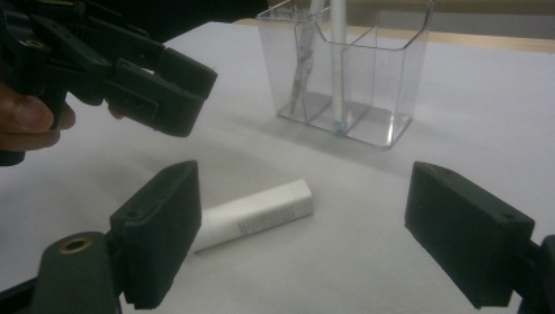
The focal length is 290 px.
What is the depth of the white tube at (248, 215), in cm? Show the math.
Actual size ≈ 2.4 cm
Edges: (243, 197), (254, 232)
Size in the image = √((254 - 243)² + (232 - 197)²) = 37 px
Depth = focal length · actual size / size in the image = 290 · 2.4 / 37 = 18.8 cm
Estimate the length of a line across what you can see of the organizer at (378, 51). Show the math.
Actual size ≈ 13.0 cm
Edges: (268, 73), (419, 73)
Size in the image = 419 - 268 = 151 px
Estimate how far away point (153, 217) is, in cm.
6.4
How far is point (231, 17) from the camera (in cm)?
122.4
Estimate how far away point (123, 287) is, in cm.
6.4
